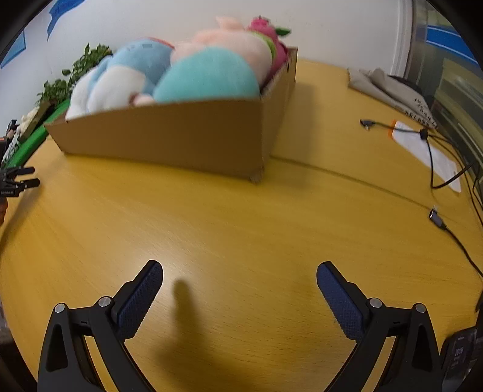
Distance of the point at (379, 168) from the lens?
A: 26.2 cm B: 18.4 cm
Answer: B
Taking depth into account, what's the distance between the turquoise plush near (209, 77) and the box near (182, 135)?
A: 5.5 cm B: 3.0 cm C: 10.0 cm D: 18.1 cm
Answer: A
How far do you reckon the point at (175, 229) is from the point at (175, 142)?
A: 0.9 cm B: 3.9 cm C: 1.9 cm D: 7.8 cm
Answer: D
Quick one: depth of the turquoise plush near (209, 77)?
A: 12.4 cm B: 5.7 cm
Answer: A
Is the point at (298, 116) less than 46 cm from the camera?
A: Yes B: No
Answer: A
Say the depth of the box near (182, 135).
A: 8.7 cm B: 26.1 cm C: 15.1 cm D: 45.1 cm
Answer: C
